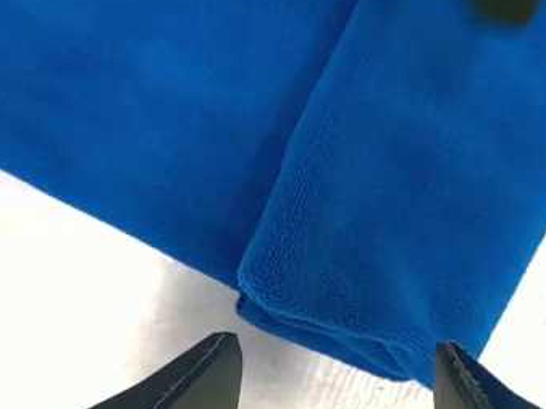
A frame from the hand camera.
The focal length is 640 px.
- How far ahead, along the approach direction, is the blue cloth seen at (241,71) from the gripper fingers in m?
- 0.12 m
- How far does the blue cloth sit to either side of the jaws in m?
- left: 0.04 m
